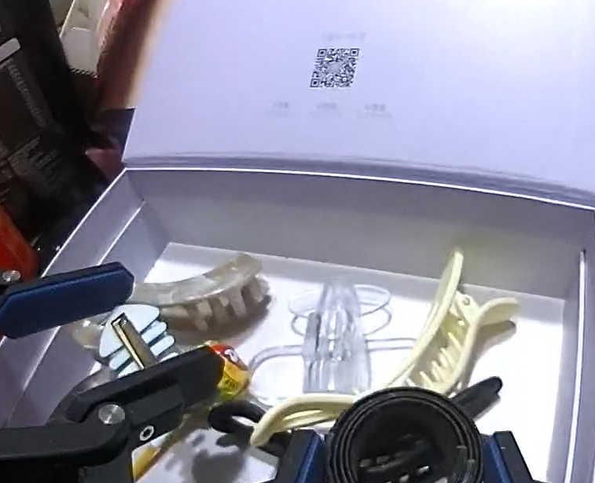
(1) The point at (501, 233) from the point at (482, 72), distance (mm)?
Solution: 63
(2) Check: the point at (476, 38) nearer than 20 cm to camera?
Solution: yes
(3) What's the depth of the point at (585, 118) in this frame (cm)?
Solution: 14.9
